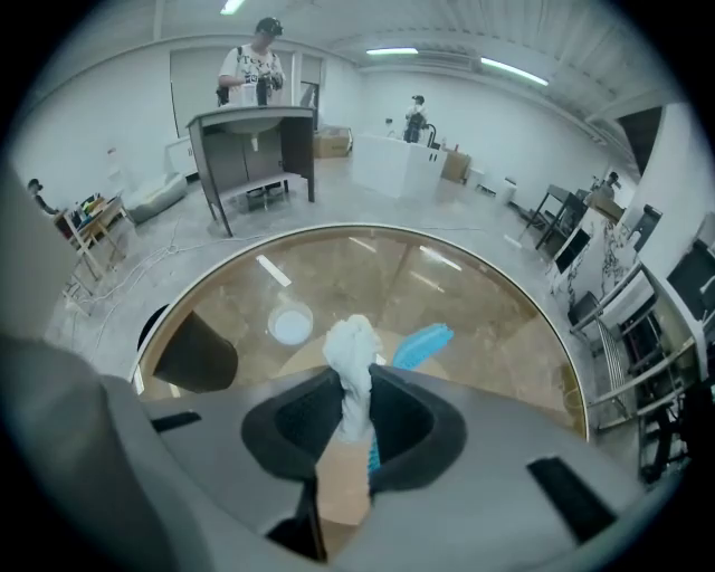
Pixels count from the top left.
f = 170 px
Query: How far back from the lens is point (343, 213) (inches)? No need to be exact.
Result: The estimated depth of point (343, 213) from the camera is 49 in.
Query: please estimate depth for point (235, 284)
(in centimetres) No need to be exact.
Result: Point (235, 284) sits 21 cm from the camera.
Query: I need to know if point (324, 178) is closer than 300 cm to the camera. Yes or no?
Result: Yes.
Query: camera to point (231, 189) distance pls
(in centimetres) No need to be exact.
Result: The distance from the camera to point (231, 189) is 100 cm.
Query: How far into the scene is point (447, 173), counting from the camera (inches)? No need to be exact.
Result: Along the camera's viewing axis, point (447, 173) is 119 in out.
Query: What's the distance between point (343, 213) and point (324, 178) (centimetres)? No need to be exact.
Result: The vector from point (343, 213) to point (324, 178) has a length of 105 cm.
